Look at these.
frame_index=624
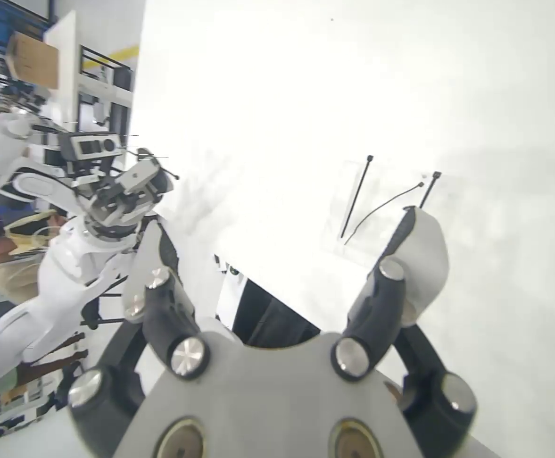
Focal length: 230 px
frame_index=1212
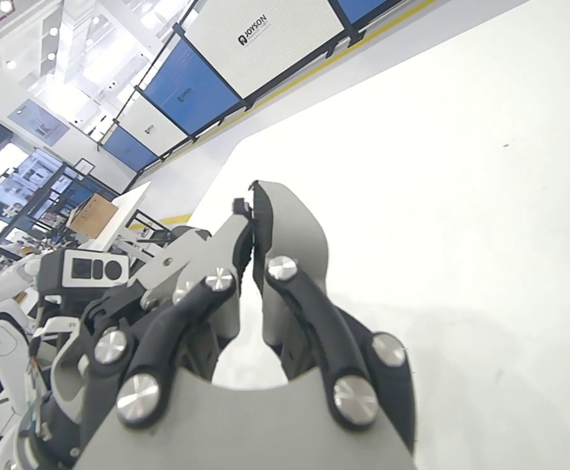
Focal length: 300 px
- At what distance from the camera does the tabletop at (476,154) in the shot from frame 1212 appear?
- about 25.9cm
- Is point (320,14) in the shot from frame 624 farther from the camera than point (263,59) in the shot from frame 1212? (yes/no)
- no
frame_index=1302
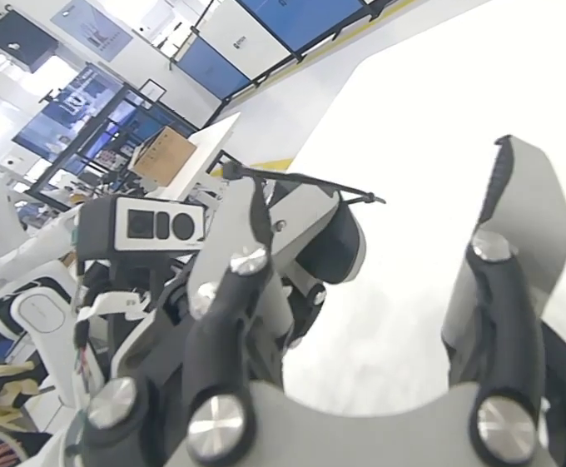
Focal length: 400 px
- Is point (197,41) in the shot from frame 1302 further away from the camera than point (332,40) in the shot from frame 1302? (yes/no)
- yes
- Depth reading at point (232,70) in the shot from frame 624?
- about 32.7cm
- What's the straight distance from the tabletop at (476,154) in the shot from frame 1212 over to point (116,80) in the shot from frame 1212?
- about 607.1cm
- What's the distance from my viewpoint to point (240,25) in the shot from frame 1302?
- about 344.1cm
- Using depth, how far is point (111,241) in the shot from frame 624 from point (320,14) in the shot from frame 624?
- about 43.4cm
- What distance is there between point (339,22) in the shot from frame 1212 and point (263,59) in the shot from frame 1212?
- about 68.2cm
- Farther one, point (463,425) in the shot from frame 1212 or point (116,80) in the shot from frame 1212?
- point (116,80) in the shot from frame 1212
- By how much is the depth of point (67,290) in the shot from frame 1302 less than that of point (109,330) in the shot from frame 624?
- 147.1cm
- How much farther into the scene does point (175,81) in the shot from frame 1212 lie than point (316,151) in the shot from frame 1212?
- about 231.5cm
